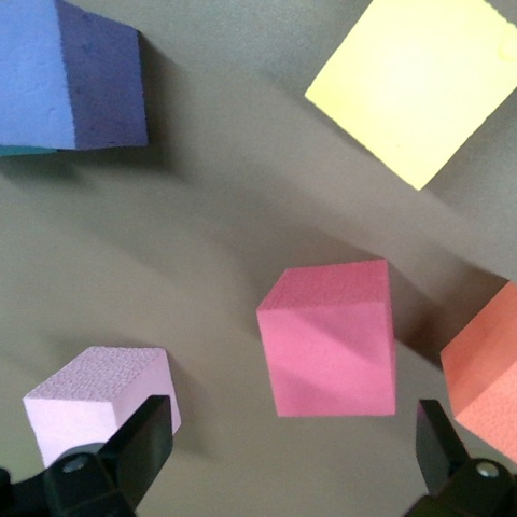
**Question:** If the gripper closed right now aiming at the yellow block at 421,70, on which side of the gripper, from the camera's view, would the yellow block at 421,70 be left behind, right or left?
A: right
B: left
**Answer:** A: right

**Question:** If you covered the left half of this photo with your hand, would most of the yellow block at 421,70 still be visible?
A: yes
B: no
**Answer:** A: yes

